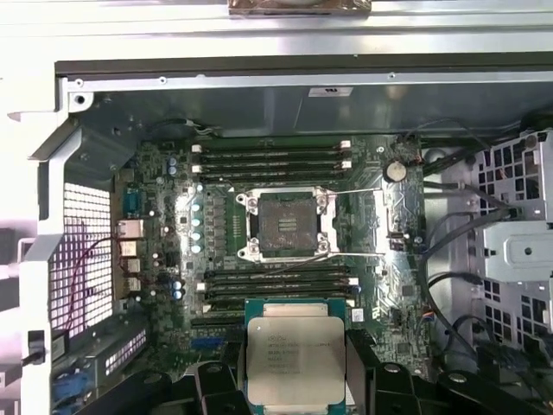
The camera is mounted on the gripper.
Looking at this photo, what's the depth of the spot at (487, 261)? Answer in m. Digits only.
0.271

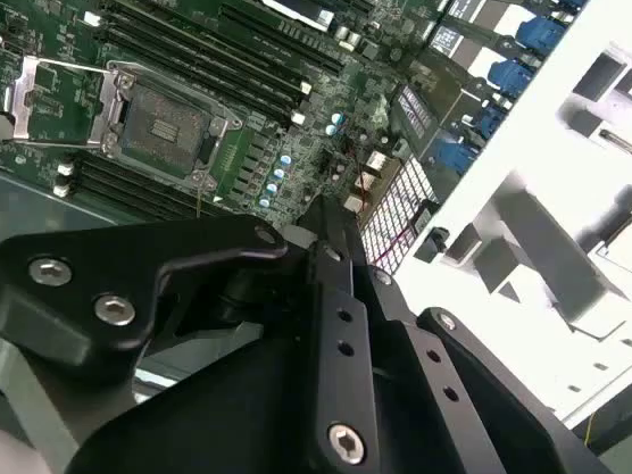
Looking at this photo, what's the depth of the cpu socket @ (164, 124)? Answer in m. Digits only.
0.335

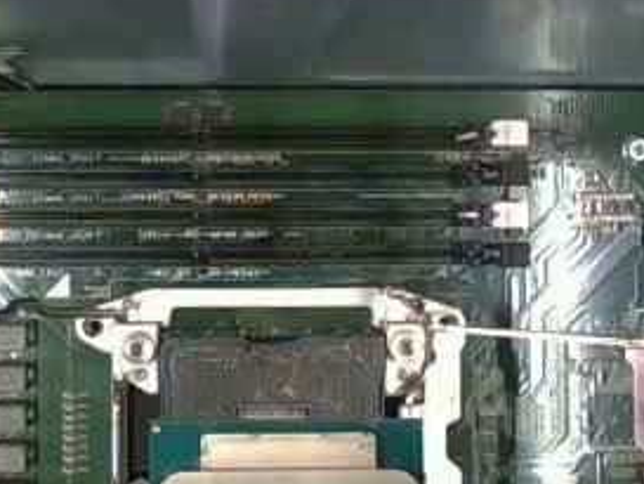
Looking at this photo, what's the depth of the socket @ (272, 362)? Answer in m. Digits only.
0.248

